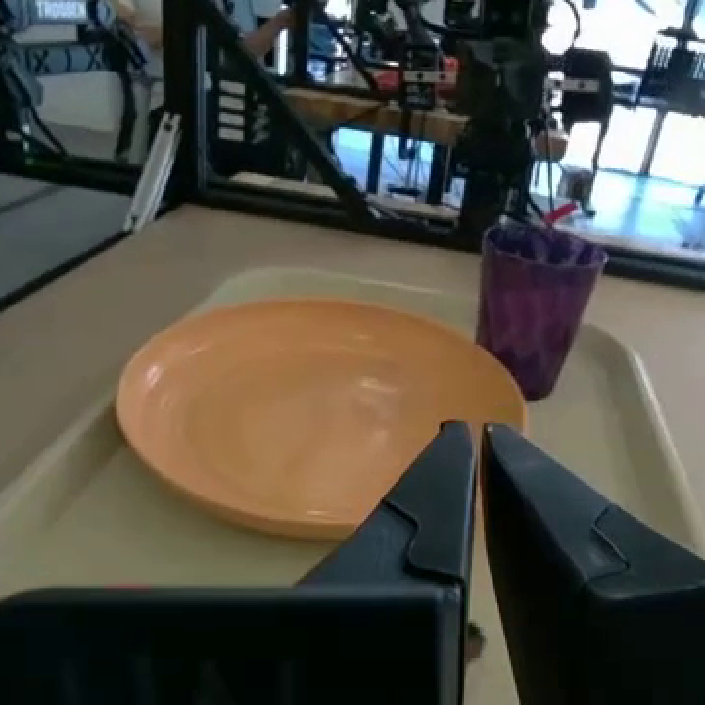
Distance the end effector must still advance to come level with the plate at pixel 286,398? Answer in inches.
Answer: 12.2 inches
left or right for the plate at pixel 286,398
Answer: left
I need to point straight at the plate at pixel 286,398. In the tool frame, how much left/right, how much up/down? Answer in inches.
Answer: 4.5 inches left, 5.2 inches down
